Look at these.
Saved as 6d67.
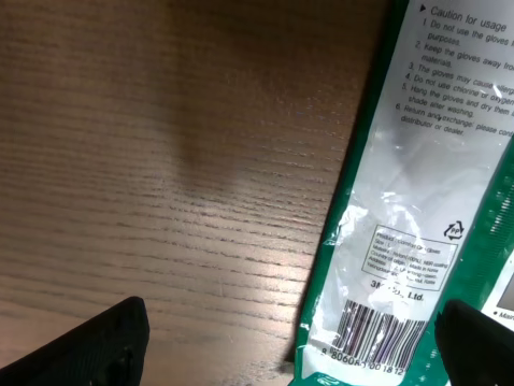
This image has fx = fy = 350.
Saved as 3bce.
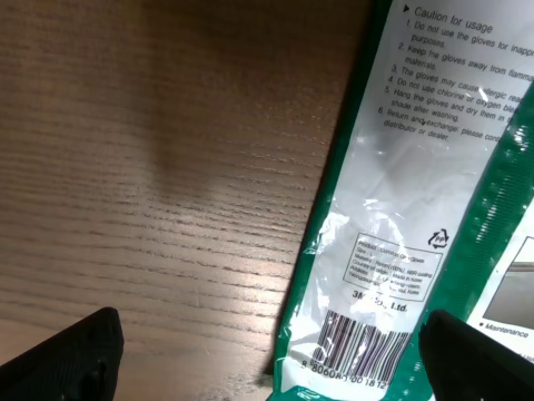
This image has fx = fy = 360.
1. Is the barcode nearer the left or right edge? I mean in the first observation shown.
right
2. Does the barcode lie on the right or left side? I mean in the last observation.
right
